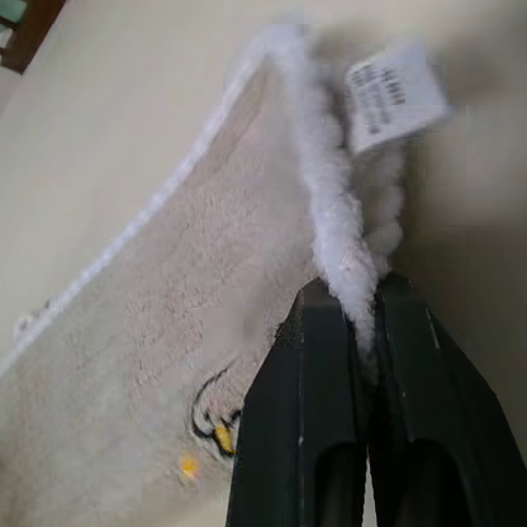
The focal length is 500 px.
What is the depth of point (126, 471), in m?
0.142
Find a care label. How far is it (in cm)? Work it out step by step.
Position in the image: (395, 95)
Endpoints: (347, 111), (435, 76)
Size in the image = sqrt((435 - 347)^2 + (111 - 76)^2) = 95 px
Real size: about 1.8 cm
Distance from the camera = focal length * real size / size in the image = 500 * 1.8 / 95 = 9.5 cm
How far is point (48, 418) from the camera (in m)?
0.179
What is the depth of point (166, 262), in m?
0.148
